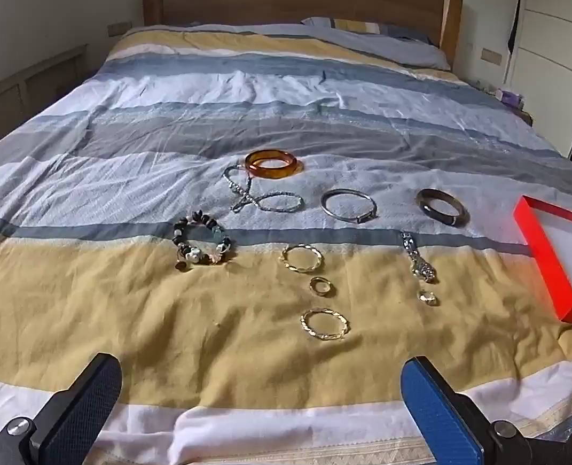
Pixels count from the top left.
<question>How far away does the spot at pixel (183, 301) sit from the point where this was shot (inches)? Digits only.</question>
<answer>10.4</answer>
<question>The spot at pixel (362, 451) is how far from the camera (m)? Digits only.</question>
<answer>0.174</answer>
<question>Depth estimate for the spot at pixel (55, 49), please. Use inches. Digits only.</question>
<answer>51.7</answer>
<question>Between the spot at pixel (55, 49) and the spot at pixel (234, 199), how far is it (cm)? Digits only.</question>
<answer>184.1</answer>
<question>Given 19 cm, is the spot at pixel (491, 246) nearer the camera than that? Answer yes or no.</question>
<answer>No</answer>
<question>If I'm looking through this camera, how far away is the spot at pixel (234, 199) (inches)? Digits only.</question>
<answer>15.5</answer>
